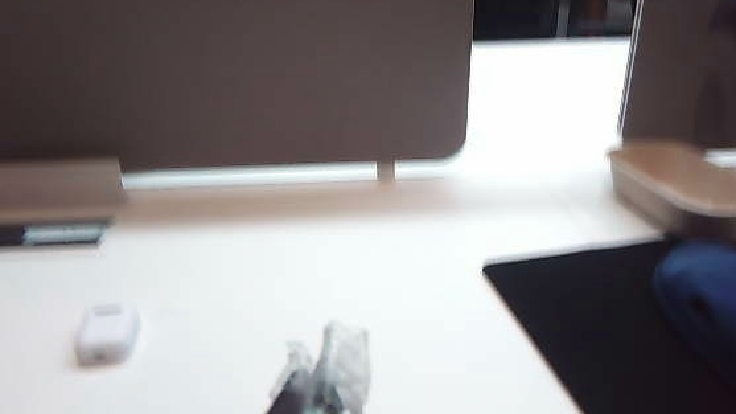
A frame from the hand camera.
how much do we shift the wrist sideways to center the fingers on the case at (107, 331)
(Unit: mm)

left: 204 mm

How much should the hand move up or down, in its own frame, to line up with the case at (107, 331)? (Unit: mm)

down: 296 mm

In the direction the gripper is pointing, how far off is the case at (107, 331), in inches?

10.6 in

